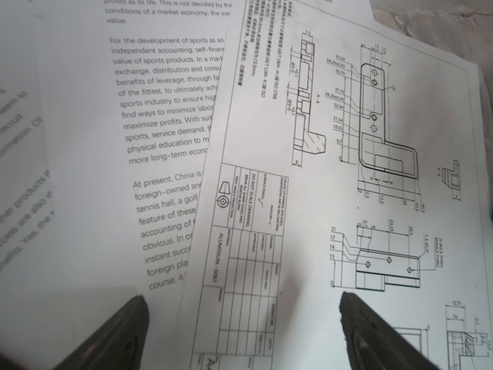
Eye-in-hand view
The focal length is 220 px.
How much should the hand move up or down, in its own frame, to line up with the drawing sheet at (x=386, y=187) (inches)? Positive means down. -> -0.9
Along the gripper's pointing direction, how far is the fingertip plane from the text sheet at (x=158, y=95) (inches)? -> 2.3
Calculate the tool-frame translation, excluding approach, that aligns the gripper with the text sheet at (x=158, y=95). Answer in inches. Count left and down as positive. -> [1.6, -2.9]
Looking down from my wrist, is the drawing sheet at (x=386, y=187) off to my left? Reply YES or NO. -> NO.
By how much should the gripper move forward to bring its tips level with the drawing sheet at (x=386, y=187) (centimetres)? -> 6.3
